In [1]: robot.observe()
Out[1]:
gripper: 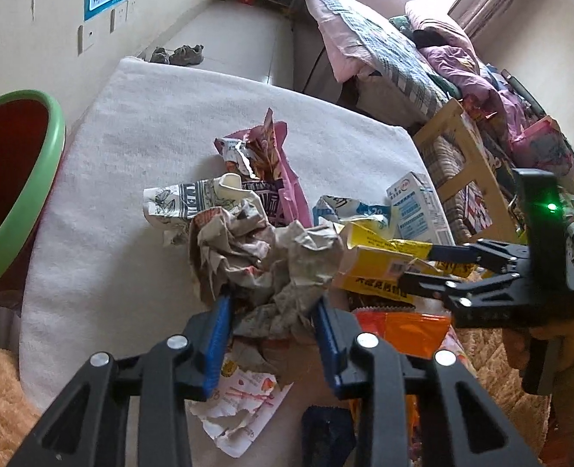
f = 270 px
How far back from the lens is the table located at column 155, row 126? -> 24.3 cm
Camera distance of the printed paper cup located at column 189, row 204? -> 16.4 cm
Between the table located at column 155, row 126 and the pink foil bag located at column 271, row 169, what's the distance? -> 14.3 cm
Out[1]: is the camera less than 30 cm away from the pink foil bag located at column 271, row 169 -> yes
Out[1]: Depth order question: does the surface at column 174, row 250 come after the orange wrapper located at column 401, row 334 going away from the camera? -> yes
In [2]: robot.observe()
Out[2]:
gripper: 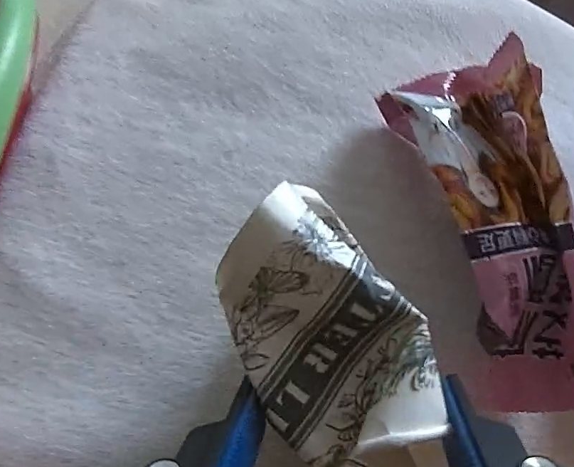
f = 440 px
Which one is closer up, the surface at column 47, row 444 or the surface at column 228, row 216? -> the surface at column 47, row 444
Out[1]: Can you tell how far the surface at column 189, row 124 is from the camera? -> 26.3 cm
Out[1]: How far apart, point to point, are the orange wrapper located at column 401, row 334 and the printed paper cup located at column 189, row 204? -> 16.5 cm
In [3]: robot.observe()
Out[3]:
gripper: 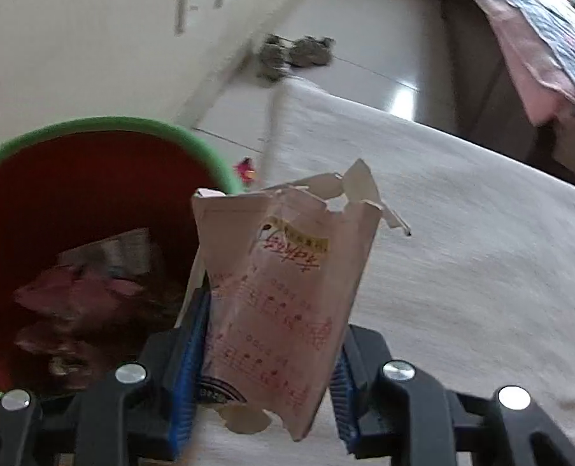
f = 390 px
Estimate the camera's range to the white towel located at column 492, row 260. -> 32.8 cm
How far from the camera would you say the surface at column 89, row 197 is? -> 34.6 cm
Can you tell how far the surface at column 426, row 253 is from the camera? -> 31.6 cm
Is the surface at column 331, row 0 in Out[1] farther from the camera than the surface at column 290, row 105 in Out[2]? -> yes
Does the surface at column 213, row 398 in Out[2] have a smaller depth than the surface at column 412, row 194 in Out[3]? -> yes
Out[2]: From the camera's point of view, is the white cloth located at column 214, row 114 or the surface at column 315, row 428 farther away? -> the white cloth located at column 214, row 114
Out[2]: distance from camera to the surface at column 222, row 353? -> 14.2 cm
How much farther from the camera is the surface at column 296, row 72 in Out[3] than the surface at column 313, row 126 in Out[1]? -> 82.3 cm
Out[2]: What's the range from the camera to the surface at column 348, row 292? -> 10.4 cm
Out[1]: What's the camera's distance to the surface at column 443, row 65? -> 101.0 cm
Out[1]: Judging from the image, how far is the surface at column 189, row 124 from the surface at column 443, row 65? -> 141.5 cm
